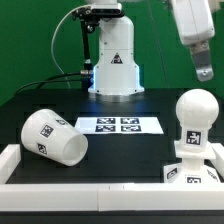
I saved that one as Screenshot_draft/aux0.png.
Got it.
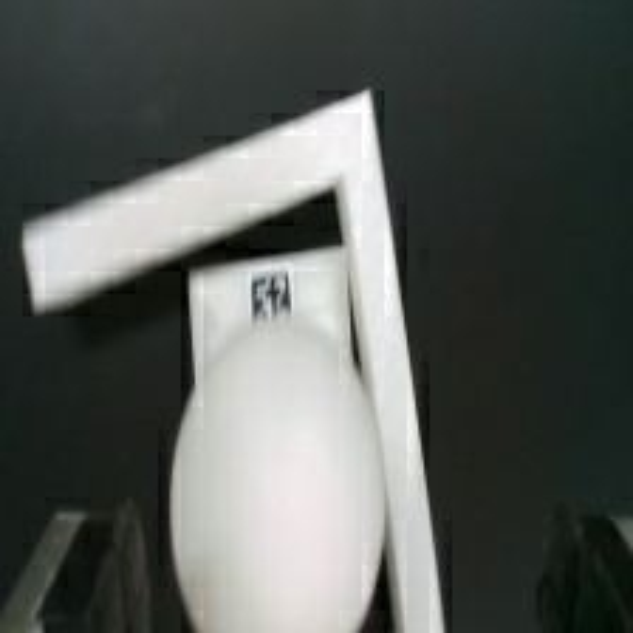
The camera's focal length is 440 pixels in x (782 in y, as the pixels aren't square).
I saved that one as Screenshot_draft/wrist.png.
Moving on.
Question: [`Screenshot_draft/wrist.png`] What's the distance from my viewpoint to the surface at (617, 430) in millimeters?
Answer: 272mm.

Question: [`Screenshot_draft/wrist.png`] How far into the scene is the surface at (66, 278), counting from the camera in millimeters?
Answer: 209mm.

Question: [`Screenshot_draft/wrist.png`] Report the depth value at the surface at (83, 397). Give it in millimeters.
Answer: 239mm.

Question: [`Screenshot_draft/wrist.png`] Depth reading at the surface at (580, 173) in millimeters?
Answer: 266mm.

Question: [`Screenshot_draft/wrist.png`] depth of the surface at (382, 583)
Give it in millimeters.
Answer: 259mm.

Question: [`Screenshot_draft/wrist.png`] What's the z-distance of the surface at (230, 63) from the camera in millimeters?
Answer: 245mm.

